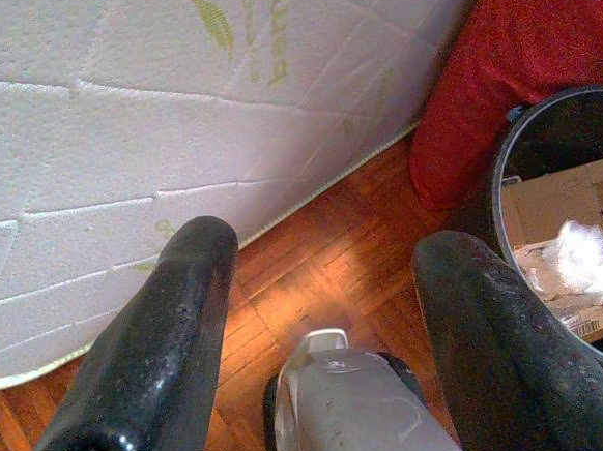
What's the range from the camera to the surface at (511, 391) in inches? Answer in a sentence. It's 2.5 inches away.
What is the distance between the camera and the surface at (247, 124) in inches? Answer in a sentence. The camera is 13.6 inches from the surface at (247, 124).
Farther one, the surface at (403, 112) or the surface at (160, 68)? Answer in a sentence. The surface at (403, 112) sits farther back.
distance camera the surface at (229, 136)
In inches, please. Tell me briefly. 13.4 inches from the camera.
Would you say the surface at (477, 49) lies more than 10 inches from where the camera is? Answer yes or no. Yes.
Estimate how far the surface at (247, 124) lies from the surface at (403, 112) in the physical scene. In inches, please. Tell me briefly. Somewhere around 13.2 inches.
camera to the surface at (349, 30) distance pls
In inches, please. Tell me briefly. Maybe 13.0 inches.
